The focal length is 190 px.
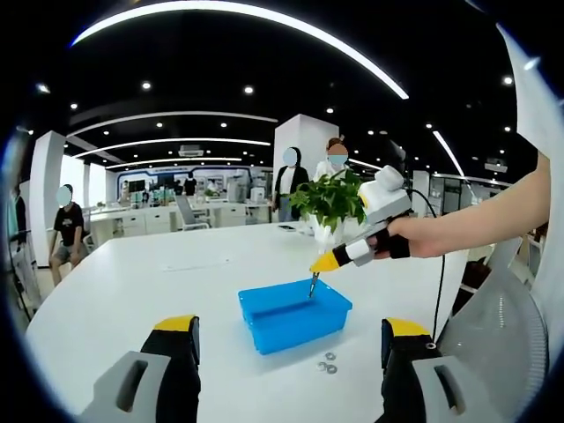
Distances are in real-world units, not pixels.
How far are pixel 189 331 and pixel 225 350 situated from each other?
8.20 inches

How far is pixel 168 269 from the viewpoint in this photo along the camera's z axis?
484 millimetres

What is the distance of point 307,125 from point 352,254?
342.5cm

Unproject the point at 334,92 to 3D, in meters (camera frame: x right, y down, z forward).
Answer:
(0.671, -2.193, 2.310)

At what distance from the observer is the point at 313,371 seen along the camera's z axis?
0.201m

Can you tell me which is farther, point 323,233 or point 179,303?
point 323,233

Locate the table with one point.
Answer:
[133, 300]

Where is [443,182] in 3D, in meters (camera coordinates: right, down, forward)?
(4.394, -1.361, 3.942)

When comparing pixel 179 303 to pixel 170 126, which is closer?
pixel 179 303

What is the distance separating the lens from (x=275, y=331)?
0.224 metres

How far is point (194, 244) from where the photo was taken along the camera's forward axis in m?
0.754

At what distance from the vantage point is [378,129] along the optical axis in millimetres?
3287

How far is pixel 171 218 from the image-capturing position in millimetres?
2257

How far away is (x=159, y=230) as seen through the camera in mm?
2121

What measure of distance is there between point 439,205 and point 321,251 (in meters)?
5.518

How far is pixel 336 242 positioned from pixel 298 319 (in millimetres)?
566

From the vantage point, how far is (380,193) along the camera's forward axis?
0.804 ft

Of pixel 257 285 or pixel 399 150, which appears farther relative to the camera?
pixel 399 150
